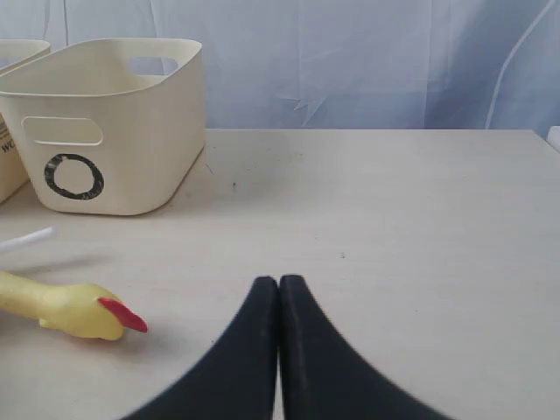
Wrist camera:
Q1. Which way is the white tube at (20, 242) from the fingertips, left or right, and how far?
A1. Left 23.7 centimeters.

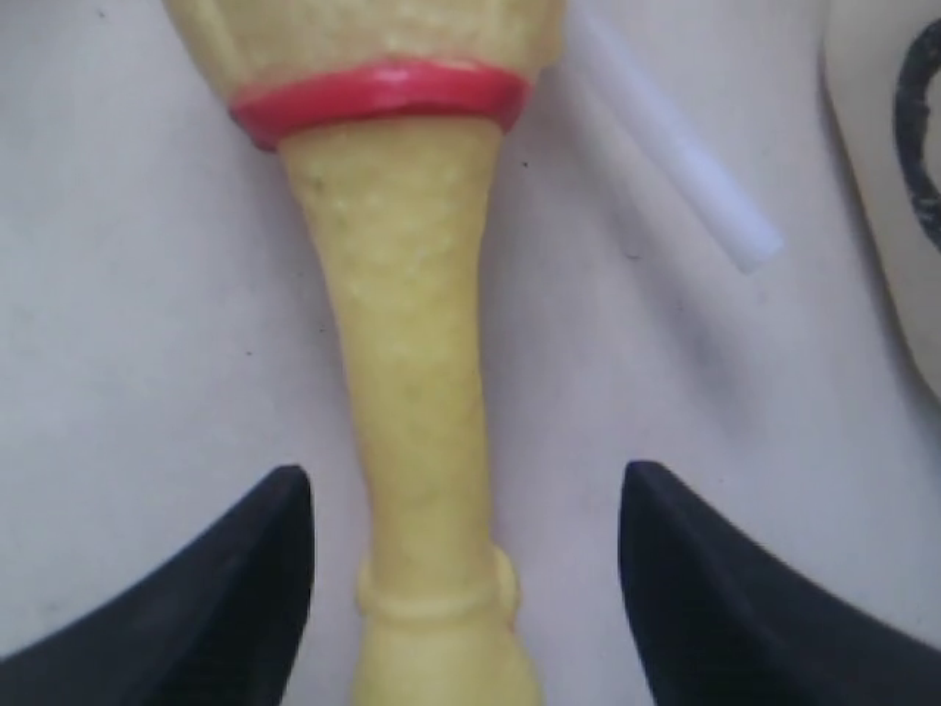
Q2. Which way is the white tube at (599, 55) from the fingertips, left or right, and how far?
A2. Right 3.6 centimeters.

